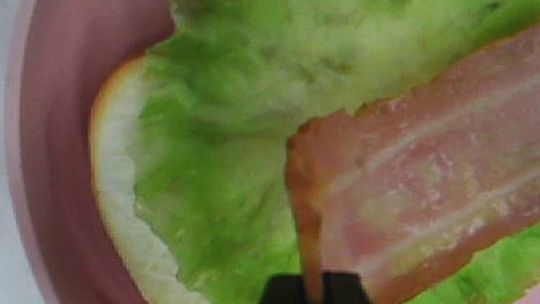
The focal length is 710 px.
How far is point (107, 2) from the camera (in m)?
0.17
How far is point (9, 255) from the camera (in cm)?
19.0
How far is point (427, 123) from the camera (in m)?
0.15
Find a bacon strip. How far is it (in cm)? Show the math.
Location: (516, 139)
Opposite edges: (435, 79), (504, 235)
Size in pixels = √((504 − 435)² + (235 − 79)²) = 171 px
Physical size ≈ 3.8 cm
Distance from the camera = focal length × physical size / size in pixels = 710 × 3.8 / 171 = 15.8 cm
